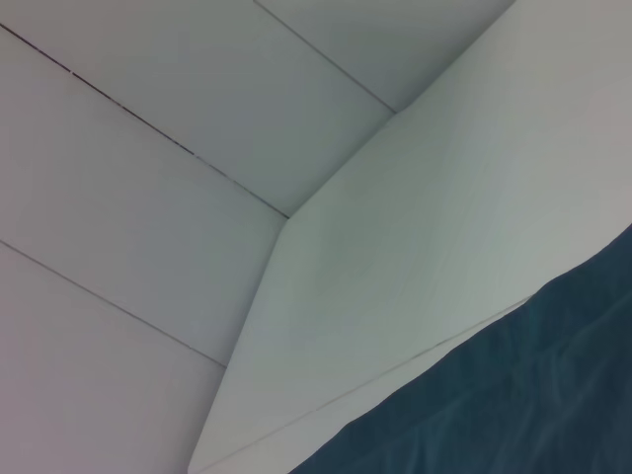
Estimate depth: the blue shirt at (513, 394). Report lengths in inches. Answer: I'd estimate 16.4 inches.
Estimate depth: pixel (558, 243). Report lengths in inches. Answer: I'd estimate 18.6 inches.
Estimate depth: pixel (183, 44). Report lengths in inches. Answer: I'd estimate 42.1 inches.
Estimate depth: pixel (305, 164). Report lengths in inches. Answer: I'd estimate 47.7 inches.
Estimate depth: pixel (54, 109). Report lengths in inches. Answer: I'd estimate 44.3 inches.
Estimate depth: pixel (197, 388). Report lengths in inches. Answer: I'd estimate 41.1 inches.
